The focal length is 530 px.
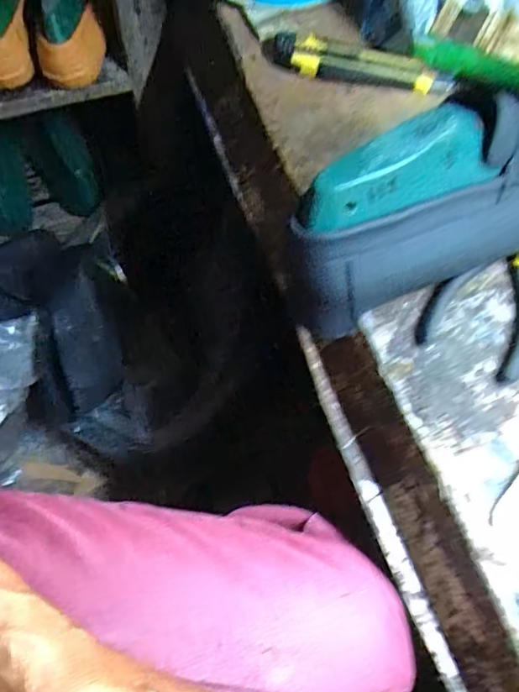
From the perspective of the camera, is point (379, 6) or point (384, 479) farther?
point (379, 6)

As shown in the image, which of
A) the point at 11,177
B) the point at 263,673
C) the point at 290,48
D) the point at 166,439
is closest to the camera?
the point at 263,673

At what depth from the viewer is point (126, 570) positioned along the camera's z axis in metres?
0.31

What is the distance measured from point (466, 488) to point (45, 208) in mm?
820

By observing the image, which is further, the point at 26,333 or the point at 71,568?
the point at 26,333

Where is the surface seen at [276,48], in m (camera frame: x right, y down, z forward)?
(0.015, -0.262, 0.465)

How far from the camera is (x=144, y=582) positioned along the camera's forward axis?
1.012 feet

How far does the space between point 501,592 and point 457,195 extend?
238 millimetres

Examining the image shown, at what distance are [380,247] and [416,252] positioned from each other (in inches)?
1.13

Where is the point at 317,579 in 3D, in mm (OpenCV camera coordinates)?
(37, 149, 336)

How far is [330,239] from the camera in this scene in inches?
12.48

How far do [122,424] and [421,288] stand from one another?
47.6 centimetres

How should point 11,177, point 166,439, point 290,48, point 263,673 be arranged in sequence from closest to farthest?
1. point 263,673
2. point 290,48
3. point 166,439
4. point 11,177

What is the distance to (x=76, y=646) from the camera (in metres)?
0.25

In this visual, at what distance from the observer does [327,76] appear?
0.47 metres

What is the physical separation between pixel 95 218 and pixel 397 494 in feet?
2.11

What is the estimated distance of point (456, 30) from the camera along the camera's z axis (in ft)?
1.43

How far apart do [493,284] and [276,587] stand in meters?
0.26

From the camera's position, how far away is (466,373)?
35.8 cm

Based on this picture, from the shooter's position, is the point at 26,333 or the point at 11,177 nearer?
the point at 26,333

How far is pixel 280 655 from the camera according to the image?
1.009 ft

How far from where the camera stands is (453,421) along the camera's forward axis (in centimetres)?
34.2

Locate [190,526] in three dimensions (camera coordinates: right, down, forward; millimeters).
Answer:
(-47, 124, 361)
